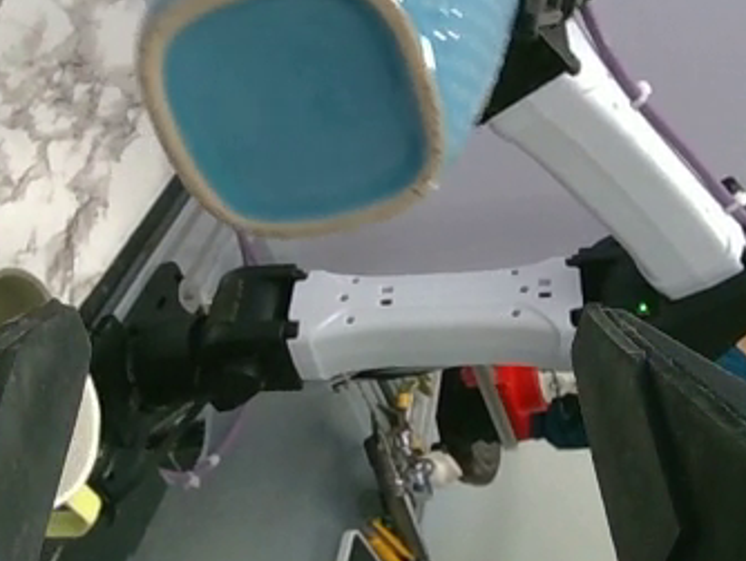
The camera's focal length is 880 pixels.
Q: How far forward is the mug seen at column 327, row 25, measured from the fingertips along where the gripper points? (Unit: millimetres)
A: roughly 29 mm
